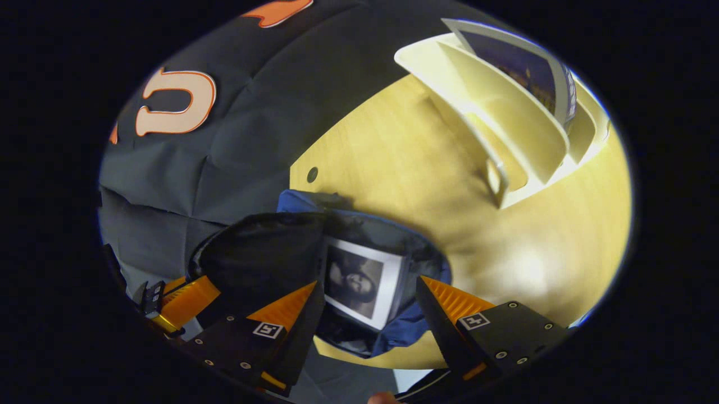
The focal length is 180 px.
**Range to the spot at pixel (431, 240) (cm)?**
~28.7 centimetres

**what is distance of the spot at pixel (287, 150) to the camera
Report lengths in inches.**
~22.8 inches

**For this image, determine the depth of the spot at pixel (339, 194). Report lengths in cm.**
~45.5 centimetres

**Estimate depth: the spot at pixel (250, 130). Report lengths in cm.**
~41.9 centimetres

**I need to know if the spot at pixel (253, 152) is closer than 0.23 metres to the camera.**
No

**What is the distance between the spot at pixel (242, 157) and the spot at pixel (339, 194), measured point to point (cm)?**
~39.4 centimetres

